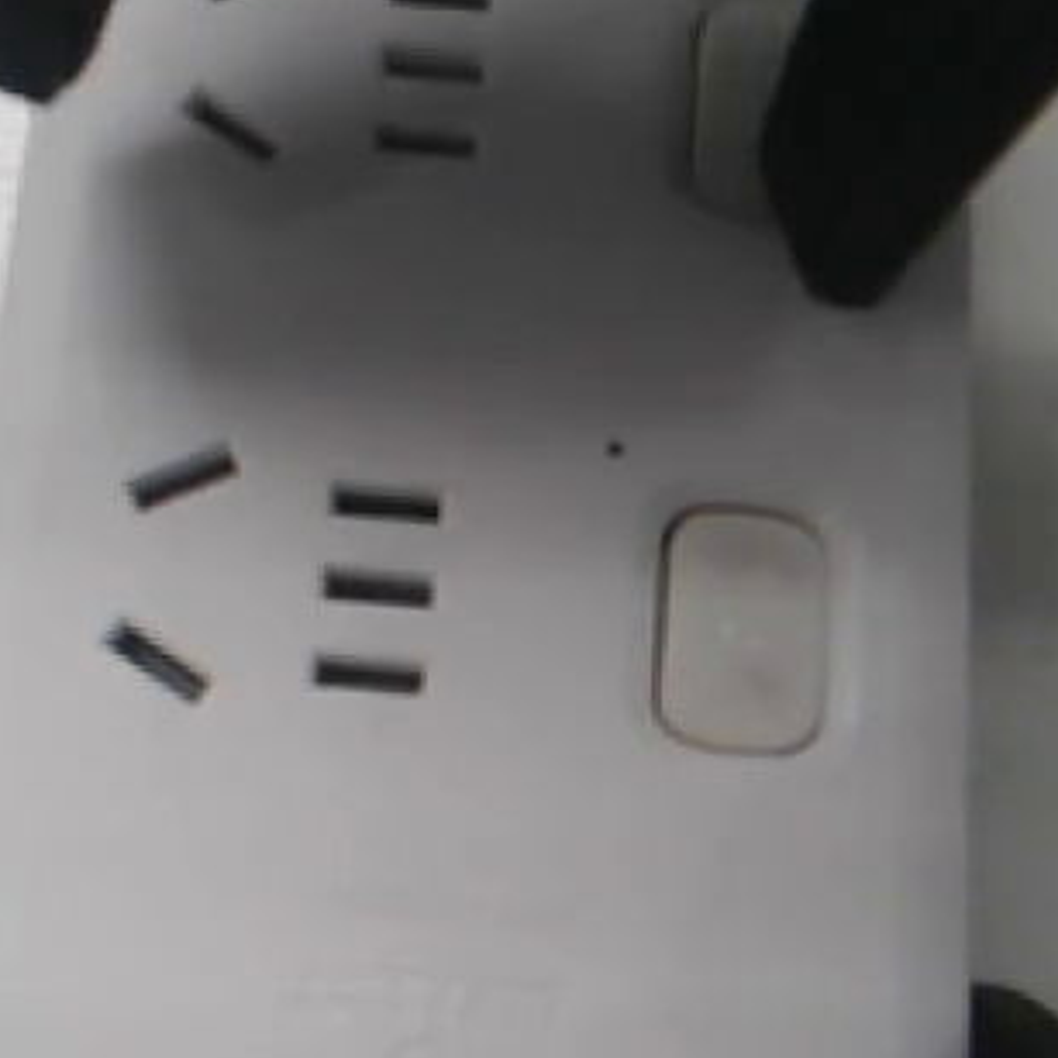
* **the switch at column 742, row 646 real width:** 1.1 cm.
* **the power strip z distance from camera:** 10.7 cm.
